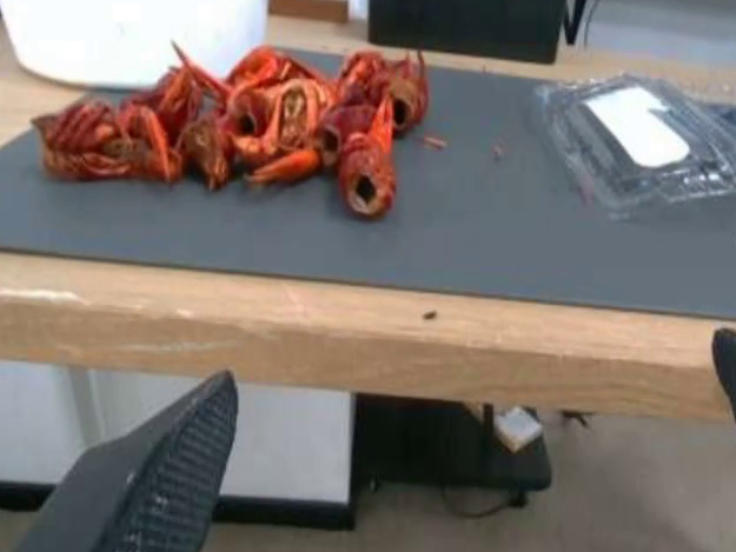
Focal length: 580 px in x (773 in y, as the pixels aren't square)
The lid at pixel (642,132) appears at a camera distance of thirty-eight centimetres.
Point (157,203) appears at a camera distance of thirty-two centimetres.
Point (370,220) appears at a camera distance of thirty-three centimetres.
